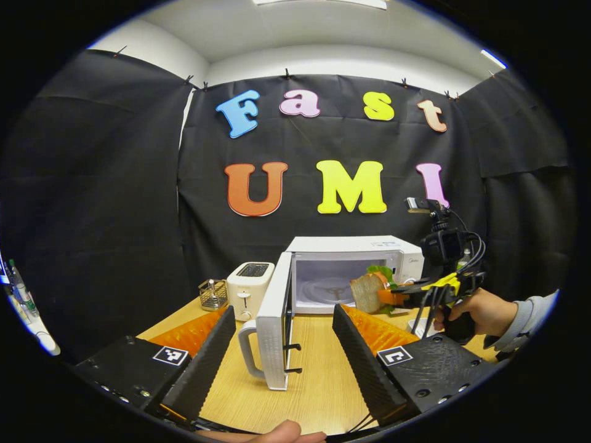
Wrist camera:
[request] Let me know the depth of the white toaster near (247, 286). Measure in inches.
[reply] Approximately 19.1 in.
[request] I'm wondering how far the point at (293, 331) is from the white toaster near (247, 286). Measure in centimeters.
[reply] About 18.7 cm, straight-line.
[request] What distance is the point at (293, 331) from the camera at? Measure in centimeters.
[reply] About 44.7 cm.
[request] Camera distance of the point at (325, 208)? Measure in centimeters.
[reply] I'd estimate 90.3 cm.
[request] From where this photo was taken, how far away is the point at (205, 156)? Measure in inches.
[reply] 35.3 in, roughly.
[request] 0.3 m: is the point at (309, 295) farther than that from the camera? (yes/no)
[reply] Yes.
